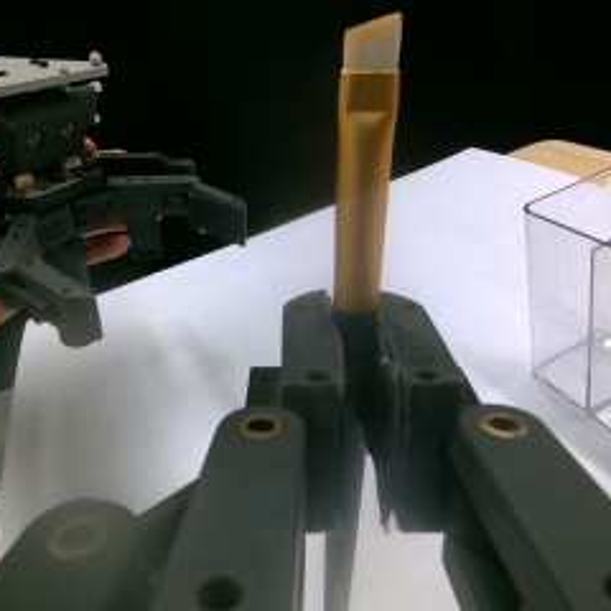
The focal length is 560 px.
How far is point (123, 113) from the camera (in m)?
0.82
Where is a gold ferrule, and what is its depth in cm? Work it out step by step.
Position in the image: (365, 90)
Endpoints: (362, 312), (369, 73)
Apparent size = sqrt((369 - 362)**2 + (312 - 73)**2) = 239 px
Physical size ~ 3.7 cm
Distance = focal length * physical size / apparent size = 560 * 3.7 / 239 = 8.7 cm
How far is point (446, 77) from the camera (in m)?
0.98
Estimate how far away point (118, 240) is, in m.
0.31
